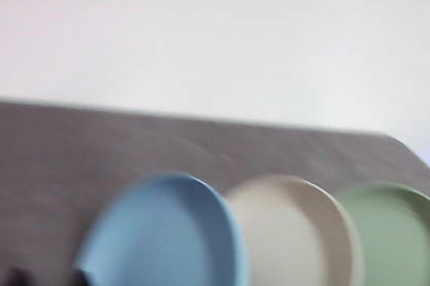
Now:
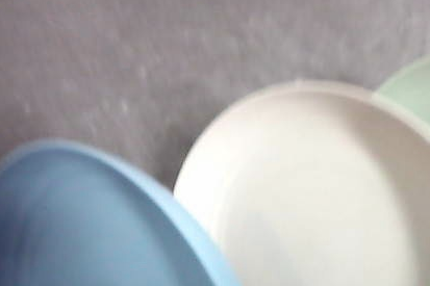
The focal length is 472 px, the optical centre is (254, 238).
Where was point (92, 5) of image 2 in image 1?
[149, 165]
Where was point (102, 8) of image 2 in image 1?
[155, 167]
